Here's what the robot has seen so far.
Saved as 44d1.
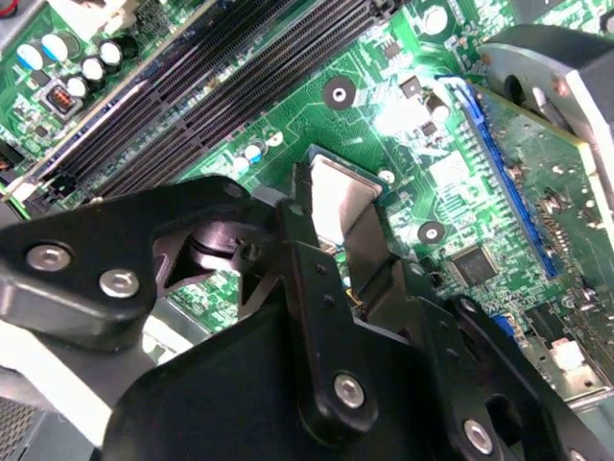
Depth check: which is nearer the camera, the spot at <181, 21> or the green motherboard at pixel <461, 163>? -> The spot at <181, 21>
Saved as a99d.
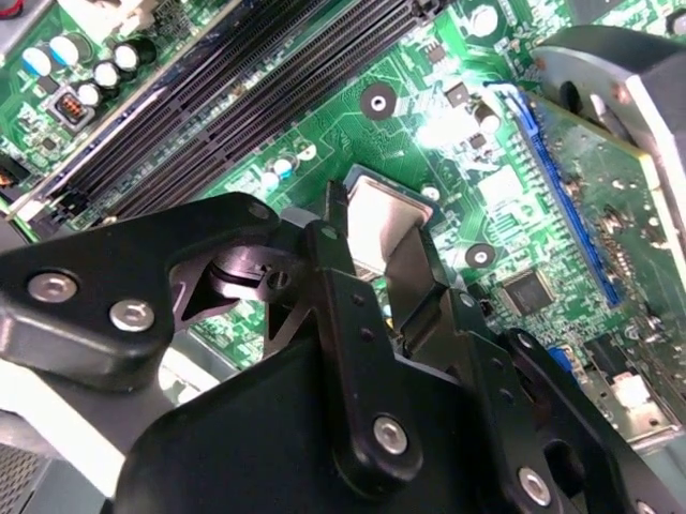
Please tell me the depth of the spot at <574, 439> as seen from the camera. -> Around 9.3 cm
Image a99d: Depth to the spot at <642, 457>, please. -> Around 17.1 cm
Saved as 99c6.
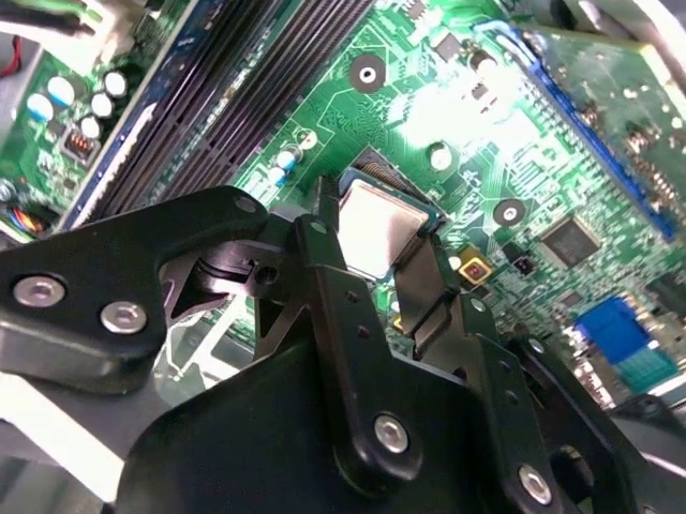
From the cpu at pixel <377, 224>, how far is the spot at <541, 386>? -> Around 7.3 cm
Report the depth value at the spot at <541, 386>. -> Around 11.1 cm
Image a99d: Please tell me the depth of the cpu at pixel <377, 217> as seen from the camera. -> Around 15.6 cm
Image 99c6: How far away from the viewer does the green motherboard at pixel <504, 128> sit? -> Around 14.6 cm
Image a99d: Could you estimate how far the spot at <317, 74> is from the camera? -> Around 13.2 cm
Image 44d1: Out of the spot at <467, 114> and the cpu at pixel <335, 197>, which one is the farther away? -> The cpu at pixel <335, 197>
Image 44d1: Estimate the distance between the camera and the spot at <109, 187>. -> Around 15.6 cm
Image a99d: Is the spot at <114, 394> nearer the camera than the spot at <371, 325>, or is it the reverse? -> The spot at <114, 394>
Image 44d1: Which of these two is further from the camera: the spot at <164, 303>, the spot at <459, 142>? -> The spot at <164, 303>
